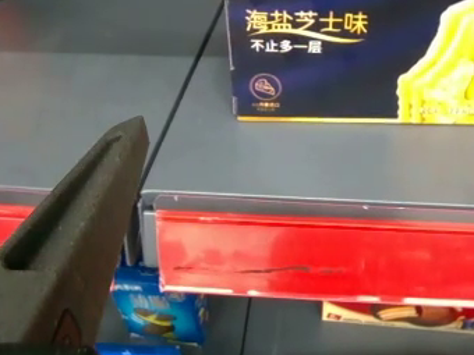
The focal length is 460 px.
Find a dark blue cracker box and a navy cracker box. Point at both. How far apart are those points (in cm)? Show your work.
Dark blue cracker box: pixel (163, 315), depth ≈ 54.5 cm
Navy cracker box: pixel (396, 3), depth ≈ 21.8 cm
Offset in the image plane ≈ 34.0 cm
Depth offset = 54.5 − 21.8 = 32.7 cm
Straight-line distance = √(offset in the image plane² + depth offset²) = √(34.0² + 32.7²) = 47.2 cm
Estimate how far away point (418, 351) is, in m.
0.574
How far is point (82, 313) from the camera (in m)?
0.082
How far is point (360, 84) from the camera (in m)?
0.247
